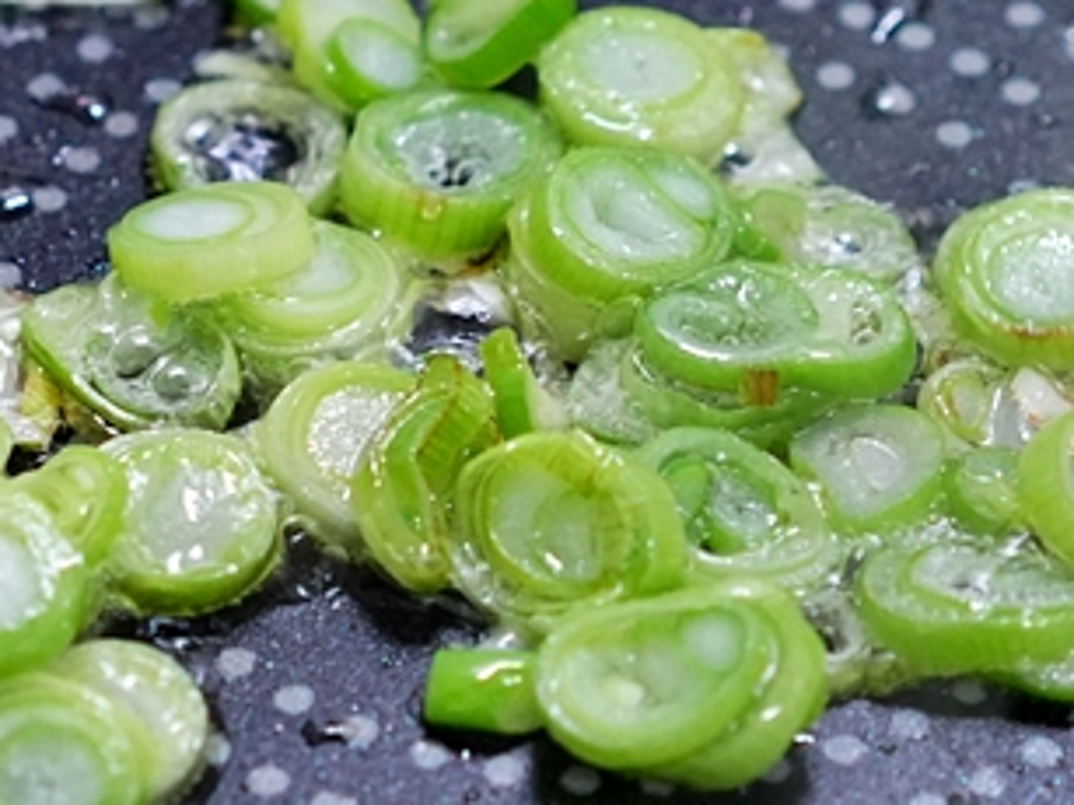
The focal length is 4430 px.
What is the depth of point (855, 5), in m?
0.342
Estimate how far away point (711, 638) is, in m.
0.287
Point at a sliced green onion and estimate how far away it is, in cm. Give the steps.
Location: (778, 334)
Edges: (638, 323), (914, 344)
Size in pixels = sqrt((914 - 638)**2 + (344 - 323)**2) = 277 px
Real size ~ 1.9 cm
Depth = focal length * real size / size in pixels = 4430 * 1.9 / 277 = 30.4 cm
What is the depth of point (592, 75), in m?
0.322
